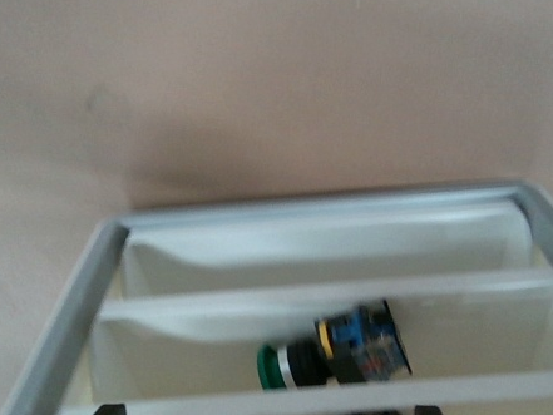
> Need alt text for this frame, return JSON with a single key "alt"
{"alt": "A green-capped push button with a black and blue body lying in a white compartment of a grey-rimmed container"}
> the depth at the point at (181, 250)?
Approximately 323 mm.
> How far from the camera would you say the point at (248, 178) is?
Approximately 319 mm.
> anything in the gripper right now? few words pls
Nothing that I can see
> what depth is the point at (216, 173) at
Approximately 318 mm.
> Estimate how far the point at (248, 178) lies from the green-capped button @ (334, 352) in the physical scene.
Approximately 128 mm.
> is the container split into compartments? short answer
Yes, by white dividers
